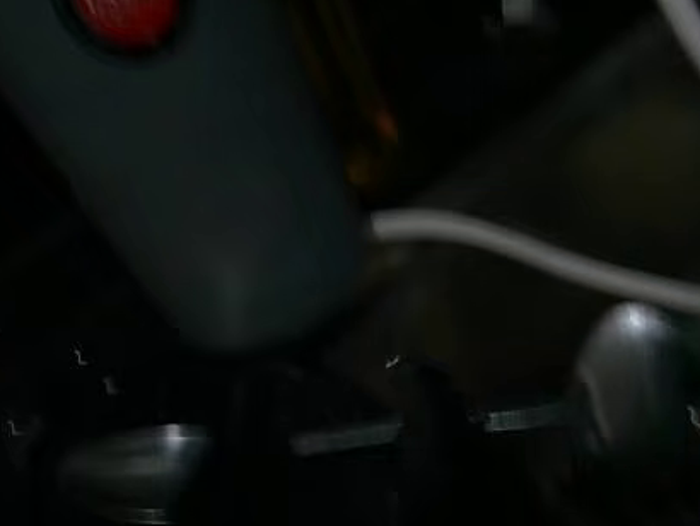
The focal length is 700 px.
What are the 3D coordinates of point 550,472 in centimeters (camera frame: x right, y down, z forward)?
(5.7, 6.0, 20.3)

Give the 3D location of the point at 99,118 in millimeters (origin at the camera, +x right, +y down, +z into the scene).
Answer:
(-92, -53, 240)

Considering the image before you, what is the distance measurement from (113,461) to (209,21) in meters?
0.164

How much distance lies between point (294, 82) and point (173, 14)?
0.198ft

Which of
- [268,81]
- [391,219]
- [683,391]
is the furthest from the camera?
[391,219]

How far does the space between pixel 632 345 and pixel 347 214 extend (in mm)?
144

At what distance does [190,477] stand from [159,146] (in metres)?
0.122

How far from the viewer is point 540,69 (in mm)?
417

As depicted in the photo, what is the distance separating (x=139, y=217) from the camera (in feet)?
0.888

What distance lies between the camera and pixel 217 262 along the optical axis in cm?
28.2

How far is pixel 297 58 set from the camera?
10.81 inches

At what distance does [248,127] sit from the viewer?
25.8 cm

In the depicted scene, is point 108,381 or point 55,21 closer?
point 55,21

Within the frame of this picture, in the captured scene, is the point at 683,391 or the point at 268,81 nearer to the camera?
the point at 683,391

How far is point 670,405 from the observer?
19.5cm

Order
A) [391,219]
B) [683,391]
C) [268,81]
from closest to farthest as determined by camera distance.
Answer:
[683,391] < [268,81] < [391,219]

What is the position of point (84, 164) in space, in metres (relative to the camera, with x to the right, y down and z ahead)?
(-0.105, -0.039, 0.259)

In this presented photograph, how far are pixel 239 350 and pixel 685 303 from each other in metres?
0.232

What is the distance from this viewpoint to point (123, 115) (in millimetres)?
239

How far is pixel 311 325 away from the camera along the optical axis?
31.1 cm

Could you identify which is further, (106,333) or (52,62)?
(106,333)

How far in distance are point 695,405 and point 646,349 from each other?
1.9 cm

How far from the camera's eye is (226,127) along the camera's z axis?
0.831 ft
